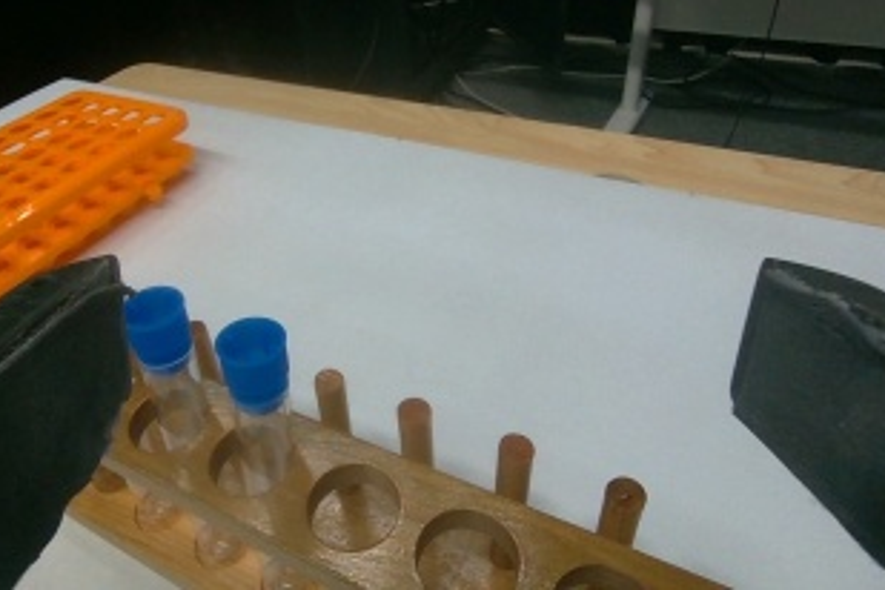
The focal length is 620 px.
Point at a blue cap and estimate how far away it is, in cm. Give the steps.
Pixel: (250, 342)
Edges: (248, 318), (257, 412)
Size in the image = sqrt((257 - 248)^2 + (412 - 318)^2) = 94 px
Physical size: about 2.2 cm
Distance from the camera = focal length * physical size / size in the image = 620 * 2.2 / 94 = 14.5 cm
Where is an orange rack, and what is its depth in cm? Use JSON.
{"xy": [1, 210], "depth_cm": 35.8}
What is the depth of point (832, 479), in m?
0.071
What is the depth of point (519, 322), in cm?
30.8
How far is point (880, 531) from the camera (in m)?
0.066
